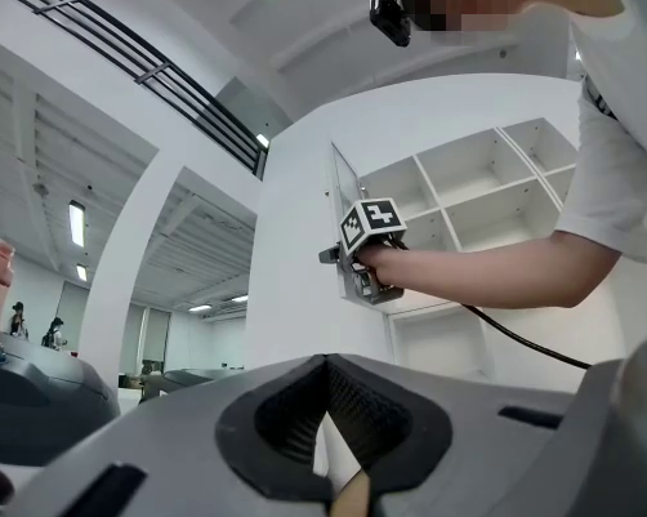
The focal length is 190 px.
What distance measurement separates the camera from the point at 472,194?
0.80 m

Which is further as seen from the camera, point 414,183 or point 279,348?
point 279,348

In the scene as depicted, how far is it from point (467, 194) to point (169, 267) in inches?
162.87

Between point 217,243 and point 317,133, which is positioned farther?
point 217,243

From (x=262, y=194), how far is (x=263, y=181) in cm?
20.8

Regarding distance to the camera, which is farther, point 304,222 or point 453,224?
point 304,222

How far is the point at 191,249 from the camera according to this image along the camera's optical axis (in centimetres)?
258.1

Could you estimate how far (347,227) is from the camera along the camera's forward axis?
0.32 metres

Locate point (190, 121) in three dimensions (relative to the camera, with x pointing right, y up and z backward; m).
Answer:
(-1.307, 1.352, -1.454)

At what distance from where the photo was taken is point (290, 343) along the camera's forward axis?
3.454 ft

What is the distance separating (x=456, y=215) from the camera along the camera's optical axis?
663 millimetres

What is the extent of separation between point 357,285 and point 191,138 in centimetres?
174.3

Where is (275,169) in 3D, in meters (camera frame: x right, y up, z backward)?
(-0.505, 0.937, -1.905)

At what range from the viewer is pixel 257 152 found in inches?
88.20

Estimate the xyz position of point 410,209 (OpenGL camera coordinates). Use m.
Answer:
(0.461, 0.260, -0.967)

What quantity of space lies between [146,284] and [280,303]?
4.37 metres

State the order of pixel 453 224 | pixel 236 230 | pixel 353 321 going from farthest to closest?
1. pixel 236 230
2. pixel 353 321
3. pixel 453 224

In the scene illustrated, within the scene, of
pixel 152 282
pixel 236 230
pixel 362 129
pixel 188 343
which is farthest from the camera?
pixel 188 343

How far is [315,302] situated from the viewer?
1063 mm

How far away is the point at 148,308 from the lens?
4.51 metres

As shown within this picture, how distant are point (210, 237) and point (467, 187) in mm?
2755

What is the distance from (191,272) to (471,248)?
13.436 ft

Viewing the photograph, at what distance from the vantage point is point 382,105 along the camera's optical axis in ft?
4.65
